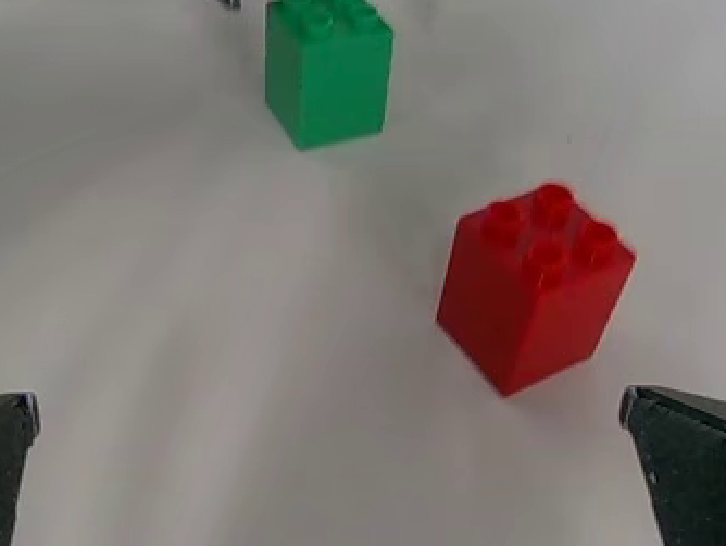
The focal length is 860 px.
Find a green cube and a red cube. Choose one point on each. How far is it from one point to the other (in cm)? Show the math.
Green cube: at (329, 38), depth ≈ 25.8 cm
Red cube: at (540, 270), depth ≈ 19.2 cm
Offset across the image ≈ 8.8 cm
Depth offset = 25.8 - 19.2 = 6.6 cm
Straight-line distance = sqrt(offset across the image^2 + depth offset^2) = sqrt(8.8^2 + 6.6^2) = 11.0 cm
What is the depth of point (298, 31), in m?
0.261
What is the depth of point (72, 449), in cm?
20.9
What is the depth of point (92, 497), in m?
0.201
